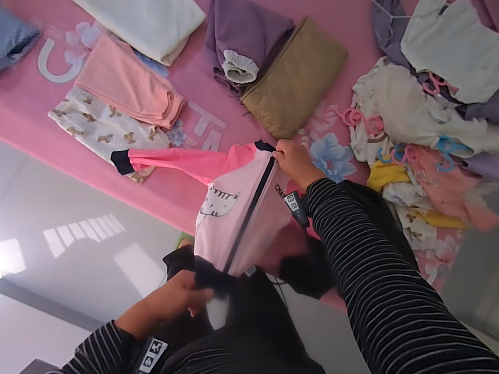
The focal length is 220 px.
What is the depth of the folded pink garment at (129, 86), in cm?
58.5
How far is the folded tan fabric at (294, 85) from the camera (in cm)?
63.4
